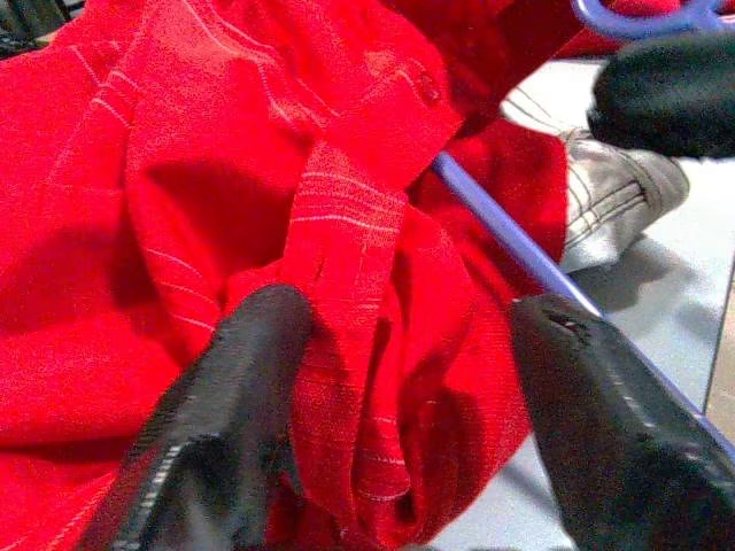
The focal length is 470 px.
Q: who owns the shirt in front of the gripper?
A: Can't tell from the photo.
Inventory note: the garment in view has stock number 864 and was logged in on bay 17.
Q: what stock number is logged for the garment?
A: 864
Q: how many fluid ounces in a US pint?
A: 16 fl oz
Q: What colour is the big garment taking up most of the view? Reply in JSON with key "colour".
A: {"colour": "red"}
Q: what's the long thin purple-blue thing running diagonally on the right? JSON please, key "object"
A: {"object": "plastic clothes hanger"}
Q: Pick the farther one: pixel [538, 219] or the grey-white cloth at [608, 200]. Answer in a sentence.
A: The grey-white cloth at [608, 200] is farther.
